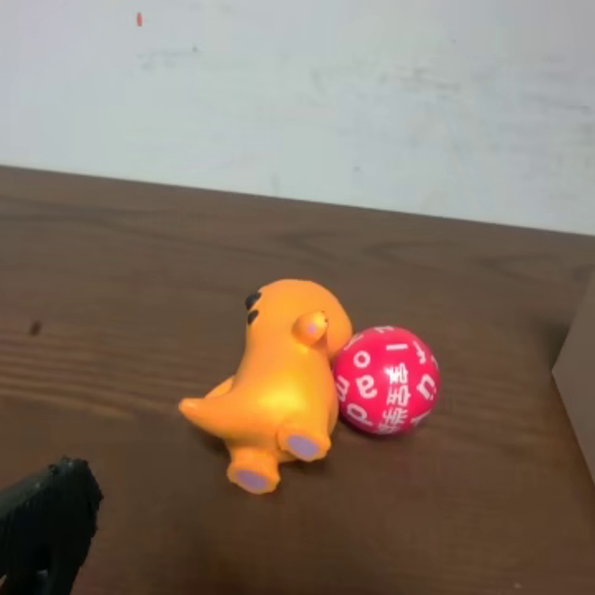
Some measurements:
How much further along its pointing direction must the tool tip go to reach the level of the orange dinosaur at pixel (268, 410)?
13.4 centimetres
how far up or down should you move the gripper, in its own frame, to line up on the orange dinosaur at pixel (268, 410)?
down by 8.6 centimetres
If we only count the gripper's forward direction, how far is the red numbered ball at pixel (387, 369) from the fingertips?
17.5 centimetres
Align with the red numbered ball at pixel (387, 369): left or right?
right
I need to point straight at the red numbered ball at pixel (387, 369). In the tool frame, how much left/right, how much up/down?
right by 2.5 centimetres, down by 9.0 centimetres
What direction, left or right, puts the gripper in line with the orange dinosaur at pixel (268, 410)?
left
